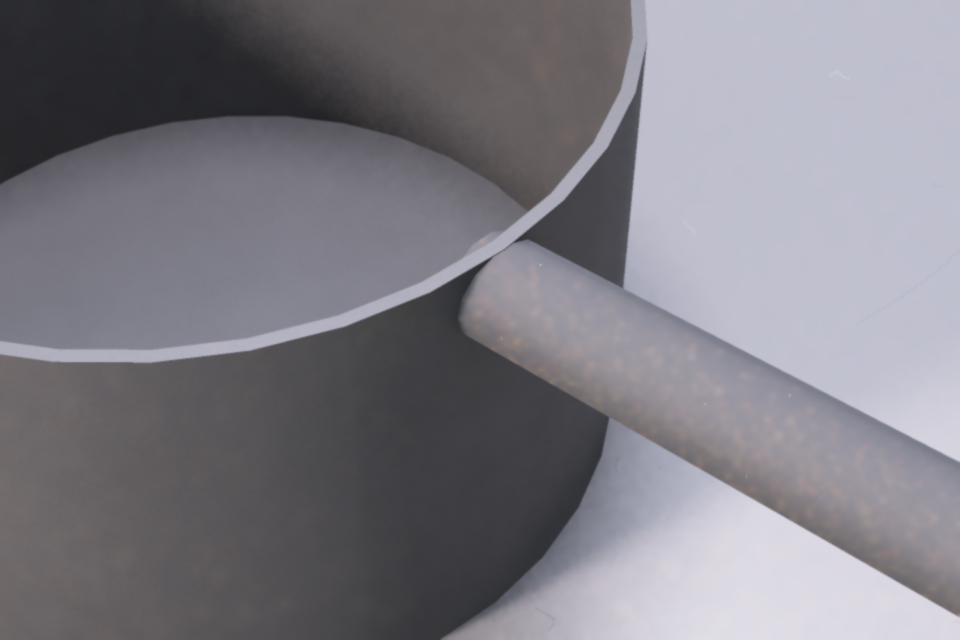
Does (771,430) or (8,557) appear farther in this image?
(8,557)

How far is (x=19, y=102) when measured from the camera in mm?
548

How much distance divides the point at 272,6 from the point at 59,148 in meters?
0.072

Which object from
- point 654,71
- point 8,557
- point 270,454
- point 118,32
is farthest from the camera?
point 654,71

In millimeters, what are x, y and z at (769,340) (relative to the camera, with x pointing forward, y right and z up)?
(522, 73, -5)

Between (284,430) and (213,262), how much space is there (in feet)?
0.527

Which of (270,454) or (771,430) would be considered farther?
(270,454)

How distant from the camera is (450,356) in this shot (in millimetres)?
393

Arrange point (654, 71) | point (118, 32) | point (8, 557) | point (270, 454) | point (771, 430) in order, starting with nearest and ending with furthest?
point (771, 430), point (270, 454), point (8, 557), point (118, 32), point (654, 71)

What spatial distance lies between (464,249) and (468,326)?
0.156m

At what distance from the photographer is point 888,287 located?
53.5 cm

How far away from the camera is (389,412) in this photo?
0.394 m

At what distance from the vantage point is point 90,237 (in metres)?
0.545

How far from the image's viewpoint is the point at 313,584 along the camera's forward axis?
42.4 cm

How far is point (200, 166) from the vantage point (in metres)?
0.563

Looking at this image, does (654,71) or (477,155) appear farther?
(654,71)

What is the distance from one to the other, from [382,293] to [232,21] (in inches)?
3.46

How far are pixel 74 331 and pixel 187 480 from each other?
142 mm

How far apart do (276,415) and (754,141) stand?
0.234m

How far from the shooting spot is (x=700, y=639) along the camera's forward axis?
46.0 cm

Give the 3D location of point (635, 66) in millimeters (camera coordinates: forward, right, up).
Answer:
(418, 32, 52)

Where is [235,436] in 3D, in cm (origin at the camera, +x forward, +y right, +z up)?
(38.3, -4.5, -2.2)

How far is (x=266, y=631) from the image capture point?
1.416 ft
